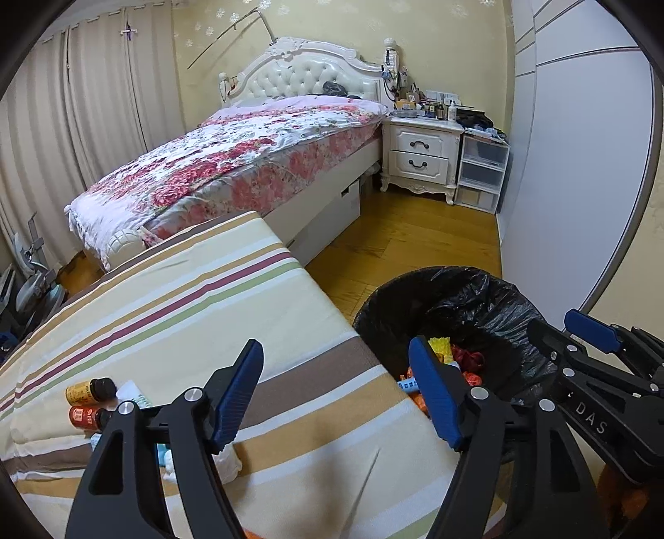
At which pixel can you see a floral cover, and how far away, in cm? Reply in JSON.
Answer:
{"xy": [233, 165], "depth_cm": 63.6}

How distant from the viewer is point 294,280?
23.6 cm

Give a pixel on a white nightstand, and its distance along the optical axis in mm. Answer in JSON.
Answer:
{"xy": [419, 154], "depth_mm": 1458}

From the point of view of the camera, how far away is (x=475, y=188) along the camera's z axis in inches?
57.91

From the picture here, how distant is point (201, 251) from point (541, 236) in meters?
0.939

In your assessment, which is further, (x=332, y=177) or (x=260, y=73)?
(x=260, y=73)

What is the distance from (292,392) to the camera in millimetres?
160

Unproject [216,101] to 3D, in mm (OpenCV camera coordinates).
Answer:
(-1375, -2038, 2164)

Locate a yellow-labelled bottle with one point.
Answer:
[83,391]

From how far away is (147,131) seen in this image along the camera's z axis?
73.55 inches

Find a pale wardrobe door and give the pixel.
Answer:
(581, 165)

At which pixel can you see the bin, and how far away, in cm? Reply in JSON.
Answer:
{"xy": [456, 290], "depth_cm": 34.5}

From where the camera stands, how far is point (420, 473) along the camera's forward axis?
113 millimetres

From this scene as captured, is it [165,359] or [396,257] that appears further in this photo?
[396,257]

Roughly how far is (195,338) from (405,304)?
0.898ft

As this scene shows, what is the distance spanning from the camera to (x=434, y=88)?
1420 mm

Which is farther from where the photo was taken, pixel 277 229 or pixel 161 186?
pixel 277 229

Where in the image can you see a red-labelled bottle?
(84, 416)

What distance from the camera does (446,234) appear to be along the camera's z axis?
1.362 meters

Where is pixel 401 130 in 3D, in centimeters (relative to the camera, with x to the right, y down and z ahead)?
(42.8, -95.2, 140.5)

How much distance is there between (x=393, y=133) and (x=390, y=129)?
0.033 m

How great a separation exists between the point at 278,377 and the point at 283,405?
0.073 ft

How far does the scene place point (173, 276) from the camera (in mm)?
259
